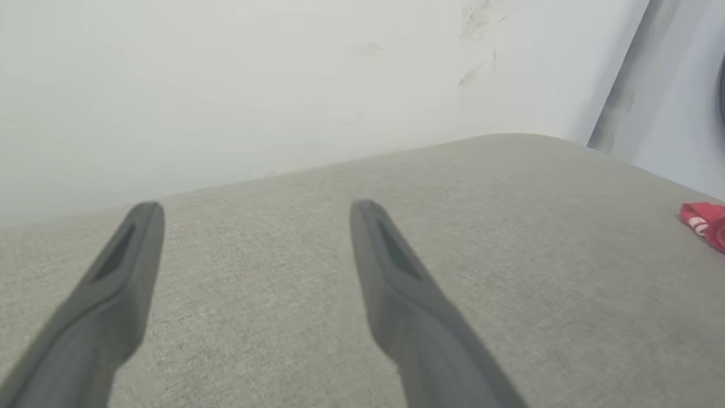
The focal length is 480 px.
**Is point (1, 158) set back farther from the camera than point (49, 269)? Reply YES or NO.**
YES

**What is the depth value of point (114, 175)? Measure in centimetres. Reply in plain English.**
Seen from the camera, point (114, 175) lies at a depth of 44.7 cm.

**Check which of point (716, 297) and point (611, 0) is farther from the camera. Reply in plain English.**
Measured from the camera, the farther of point (716, 297) and point (611, 0) is point (611, 0).

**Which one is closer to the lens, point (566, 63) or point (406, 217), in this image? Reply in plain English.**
Comparing how far point (566, 63) and point (406, 217) are from the camera, the nearer is point (406, 217).

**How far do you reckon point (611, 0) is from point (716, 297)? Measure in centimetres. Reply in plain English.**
distance from point (611, 0) to point (716, 297) is roughly 72.4 cm

